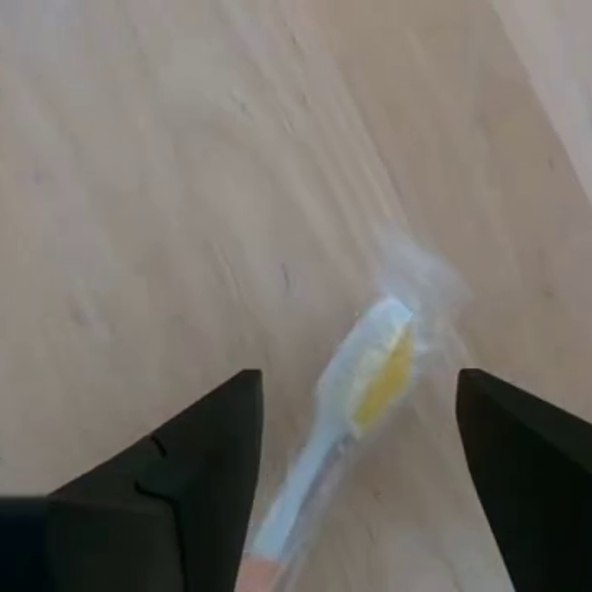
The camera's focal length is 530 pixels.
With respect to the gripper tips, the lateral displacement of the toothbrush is 0.3 cm right.
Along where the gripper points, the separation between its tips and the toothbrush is 1.7 cm.
